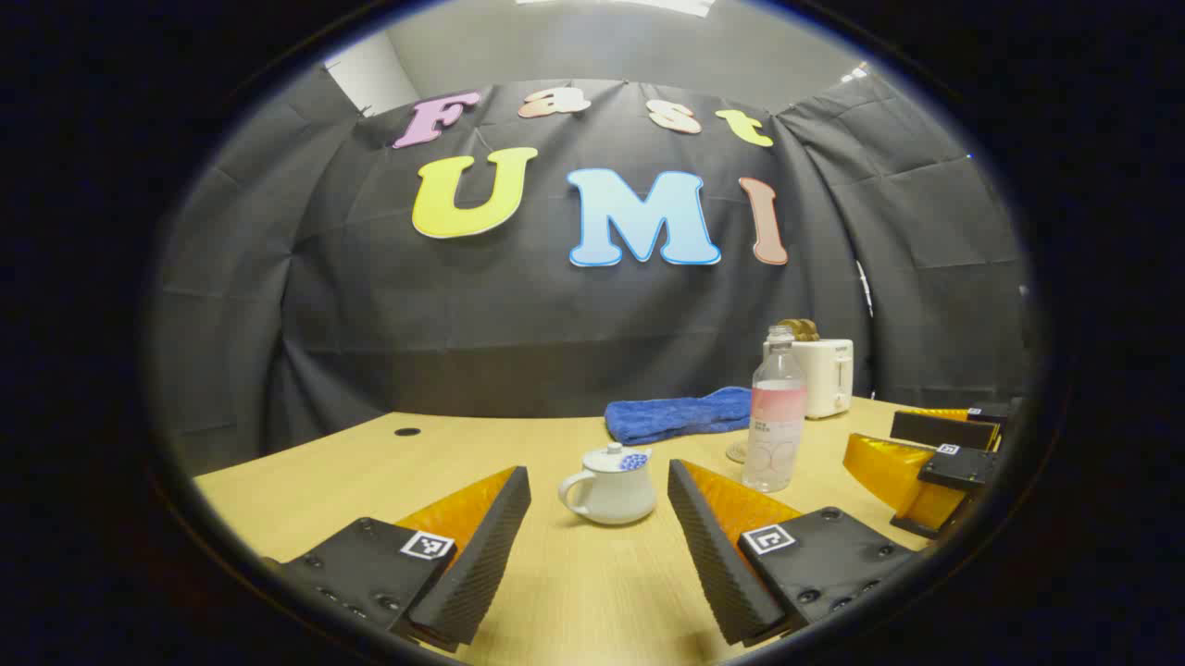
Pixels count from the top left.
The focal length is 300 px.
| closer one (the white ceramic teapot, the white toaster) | white ceramic teapot |
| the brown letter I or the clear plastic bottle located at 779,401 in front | clear plastic bottle |
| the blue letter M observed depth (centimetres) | 69.7 |
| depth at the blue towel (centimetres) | 52.7 |
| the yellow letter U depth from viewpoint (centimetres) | 66.0 |
